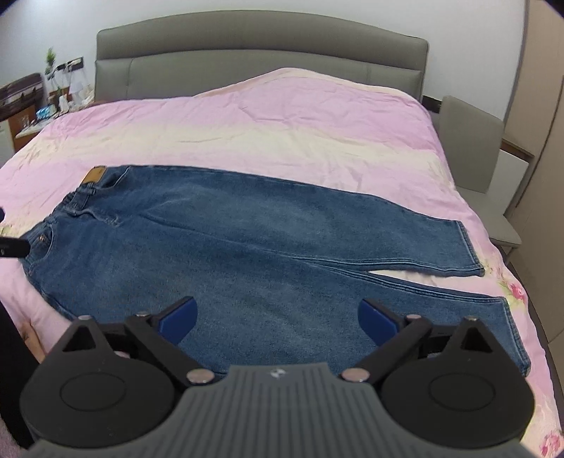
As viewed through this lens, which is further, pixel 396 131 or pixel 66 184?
pixel 396 131

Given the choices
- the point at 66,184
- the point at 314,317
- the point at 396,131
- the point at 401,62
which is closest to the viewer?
the point at 314,317

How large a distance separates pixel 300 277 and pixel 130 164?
0.543 meters

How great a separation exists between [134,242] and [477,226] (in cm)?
79.3

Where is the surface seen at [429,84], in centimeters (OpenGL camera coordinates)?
(88.7, 92.0, -120.9)

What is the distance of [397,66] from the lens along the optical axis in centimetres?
106.4

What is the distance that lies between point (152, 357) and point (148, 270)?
36.9 cm

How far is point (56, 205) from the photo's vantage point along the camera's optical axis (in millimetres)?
471

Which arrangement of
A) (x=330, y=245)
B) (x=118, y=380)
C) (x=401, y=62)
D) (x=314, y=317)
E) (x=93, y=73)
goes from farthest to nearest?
(x=93, y=73)
(x=401, y=62)
(x=330, y=245)
(x=314, y=317)
(x=118, y=380)

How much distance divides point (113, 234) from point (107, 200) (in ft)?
0.434

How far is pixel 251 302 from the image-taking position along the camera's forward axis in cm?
37.0

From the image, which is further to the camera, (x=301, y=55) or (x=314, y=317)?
(x=301, y=55)

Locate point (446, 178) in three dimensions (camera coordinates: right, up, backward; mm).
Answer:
(553, 198, -744)

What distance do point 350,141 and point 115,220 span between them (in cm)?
69.7

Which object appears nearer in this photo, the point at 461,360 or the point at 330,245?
the point at 461,360

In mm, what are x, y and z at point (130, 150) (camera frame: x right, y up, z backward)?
(-460, 263, -676)

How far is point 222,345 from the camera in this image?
31.9 cm

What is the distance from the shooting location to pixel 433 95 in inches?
49.08

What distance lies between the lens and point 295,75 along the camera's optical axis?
101.9cm

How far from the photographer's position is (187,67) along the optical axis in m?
1.123

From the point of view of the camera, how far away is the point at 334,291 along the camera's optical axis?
1.286ft

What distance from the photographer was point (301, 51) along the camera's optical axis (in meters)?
1.095

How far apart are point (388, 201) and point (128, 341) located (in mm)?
577
